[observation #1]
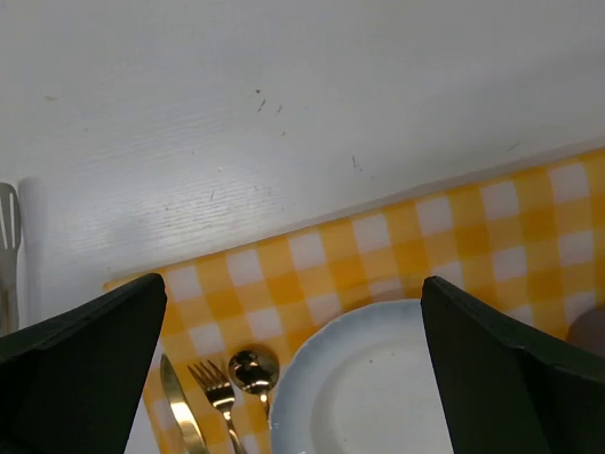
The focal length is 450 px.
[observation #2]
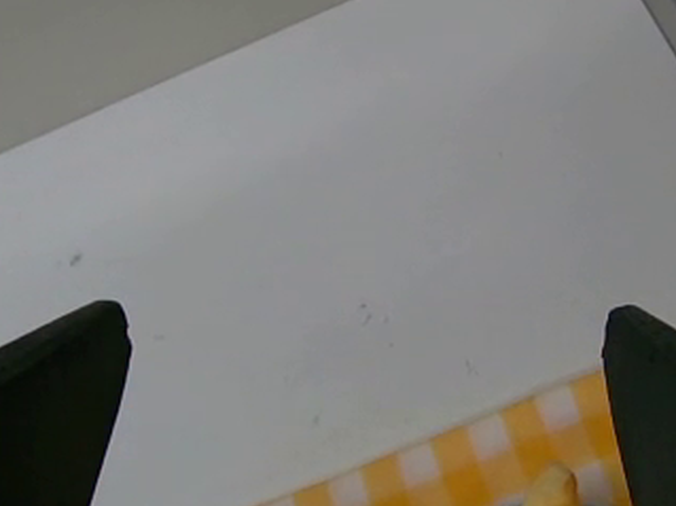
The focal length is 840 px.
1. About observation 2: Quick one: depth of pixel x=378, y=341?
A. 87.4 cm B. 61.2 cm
B
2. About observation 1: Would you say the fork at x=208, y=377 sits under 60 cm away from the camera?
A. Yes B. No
A
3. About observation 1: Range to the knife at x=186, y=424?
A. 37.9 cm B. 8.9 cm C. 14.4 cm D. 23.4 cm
A
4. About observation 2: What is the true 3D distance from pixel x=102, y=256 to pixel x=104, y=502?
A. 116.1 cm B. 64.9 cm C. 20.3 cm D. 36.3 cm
C
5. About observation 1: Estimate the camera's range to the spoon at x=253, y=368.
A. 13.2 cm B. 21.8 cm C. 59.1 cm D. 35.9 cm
D
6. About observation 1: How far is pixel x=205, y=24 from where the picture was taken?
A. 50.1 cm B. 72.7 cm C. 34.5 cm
C
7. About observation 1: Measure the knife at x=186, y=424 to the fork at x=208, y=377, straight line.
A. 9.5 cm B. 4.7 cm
B
